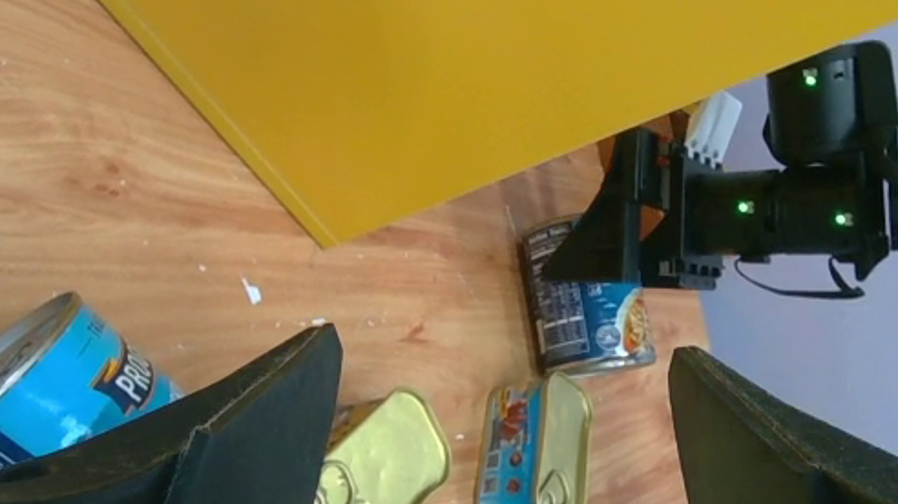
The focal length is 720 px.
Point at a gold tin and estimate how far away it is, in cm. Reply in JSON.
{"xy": [367, 483], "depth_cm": 32.2}
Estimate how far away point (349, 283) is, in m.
0.410
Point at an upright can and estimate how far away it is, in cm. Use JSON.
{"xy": [590, 318], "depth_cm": 50.4}
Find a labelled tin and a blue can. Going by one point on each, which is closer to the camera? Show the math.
Labelled tin: pixel (535, 455), depth ≈ 43.5 cm
Blue can: pixel (20, 391), depth ≈ 18.8 cm
Compare the depths: 18.8 < 43.5
Closer to the camera: blue can
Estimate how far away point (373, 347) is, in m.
0.412
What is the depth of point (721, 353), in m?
0.916
